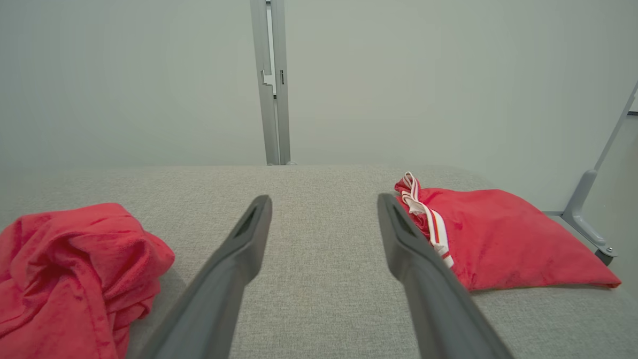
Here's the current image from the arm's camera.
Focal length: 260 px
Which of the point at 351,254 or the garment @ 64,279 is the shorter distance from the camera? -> The garment @ 64,279.
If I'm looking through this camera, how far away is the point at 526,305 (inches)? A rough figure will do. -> Roughly 9 inches.
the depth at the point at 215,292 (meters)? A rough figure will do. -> Roughly 0.07 meters.
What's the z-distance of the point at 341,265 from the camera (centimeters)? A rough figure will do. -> Roughly 27 centimeters.
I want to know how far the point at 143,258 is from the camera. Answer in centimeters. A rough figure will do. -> Roughly 18 centimeters.
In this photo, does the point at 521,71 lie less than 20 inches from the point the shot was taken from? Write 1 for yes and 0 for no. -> 0
